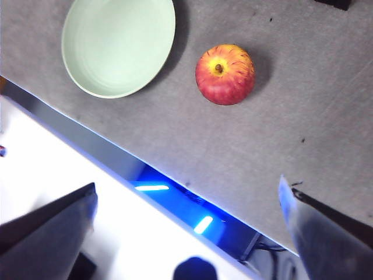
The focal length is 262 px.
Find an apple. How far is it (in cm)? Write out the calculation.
Pixel: (224, 73)
Edges: (225, 43), (225, 105)
Size in the image = 105 - 43 = 62 px
True size ~ 7.1 cm
Depth = focal length * true size / size in the image = 262 * 7.1 / 62 = 30.0 cm
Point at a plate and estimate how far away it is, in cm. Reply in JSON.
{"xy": [118, 43], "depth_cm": 42.0}
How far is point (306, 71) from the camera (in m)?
0.334
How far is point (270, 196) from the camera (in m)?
0.340
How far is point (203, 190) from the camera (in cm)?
36.8
